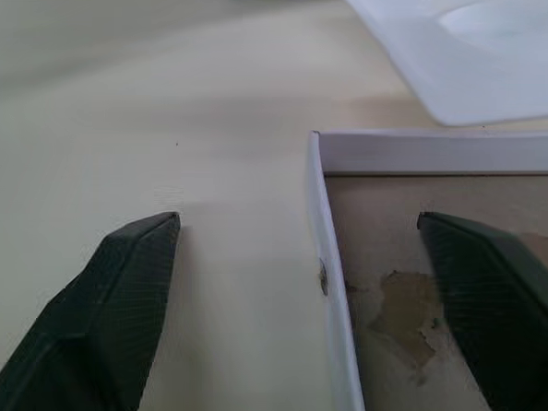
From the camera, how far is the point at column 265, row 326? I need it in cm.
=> 9.3cm
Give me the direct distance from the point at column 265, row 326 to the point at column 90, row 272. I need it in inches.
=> 1.8in
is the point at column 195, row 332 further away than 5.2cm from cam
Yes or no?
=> yes
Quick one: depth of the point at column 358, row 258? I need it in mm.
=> 102mm
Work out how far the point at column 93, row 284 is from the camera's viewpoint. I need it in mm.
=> 61mm
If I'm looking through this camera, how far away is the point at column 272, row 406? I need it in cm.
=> 8.3cm
